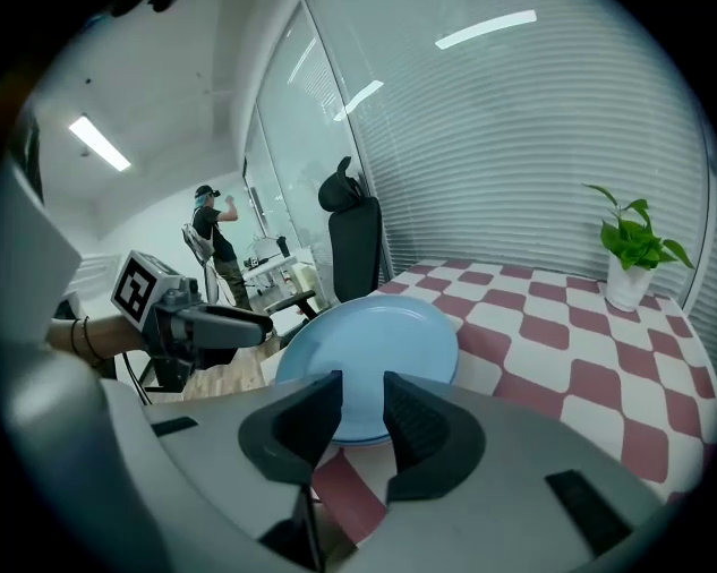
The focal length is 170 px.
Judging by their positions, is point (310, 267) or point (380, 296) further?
point (310, 267)

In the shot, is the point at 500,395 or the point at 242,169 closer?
the point at 500,395

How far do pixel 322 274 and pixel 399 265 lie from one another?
0.622 metres

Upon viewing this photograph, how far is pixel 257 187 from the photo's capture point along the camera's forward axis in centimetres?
197.2

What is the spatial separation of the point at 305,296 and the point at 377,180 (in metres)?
0.712

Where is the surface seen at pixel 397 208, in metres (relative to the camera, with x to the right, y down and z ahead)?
(0.154, -0.312, 0.641)

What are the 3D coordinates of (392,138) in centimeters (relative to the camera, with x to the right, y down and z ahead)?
(11.9, -52.7, 48.9)

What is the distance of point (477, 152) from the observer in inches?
13.09

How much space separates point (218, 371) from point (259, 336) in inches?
82.29

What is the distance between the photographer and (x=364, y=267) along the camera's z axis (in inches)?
24.54

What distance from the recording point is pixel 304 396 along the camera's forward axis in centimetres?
6.9

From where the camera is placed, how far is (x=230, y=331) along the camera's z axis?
0.148 metres

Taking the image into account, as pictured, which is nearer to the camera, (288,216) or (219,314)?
(219,314)

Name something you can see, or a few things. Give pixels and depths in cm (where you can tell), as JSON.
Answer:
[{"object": "plates", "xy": [376, 343], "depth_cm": 26.2}, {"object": "person", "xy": [212, 224]}]

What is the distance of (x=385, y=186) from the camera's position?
0.626 m

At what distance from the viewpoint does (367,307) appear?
33.0cm

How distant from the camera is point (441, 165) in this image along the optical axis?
16.94 inches

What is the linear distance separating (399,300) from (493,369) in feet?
0.602
